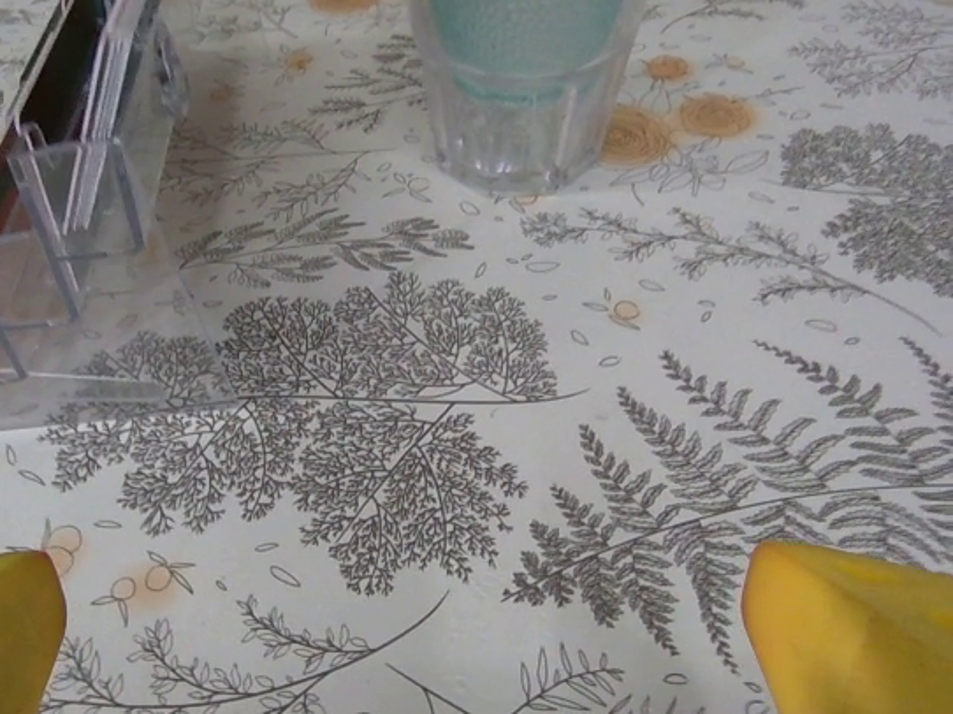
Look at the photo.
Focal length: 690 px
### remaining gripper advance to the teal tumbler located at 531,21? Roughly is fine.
149 millimeters

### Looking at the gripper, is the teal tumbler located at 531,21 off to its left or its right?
Right

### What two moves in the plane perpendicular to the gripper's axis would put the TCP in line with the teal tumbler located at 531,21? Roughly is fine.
Right by 40 millimeters / up by 66 millimeters

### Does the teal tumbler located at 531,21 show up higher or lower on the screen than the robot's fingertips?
Higher

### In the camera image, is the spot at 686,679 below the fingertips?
Yes

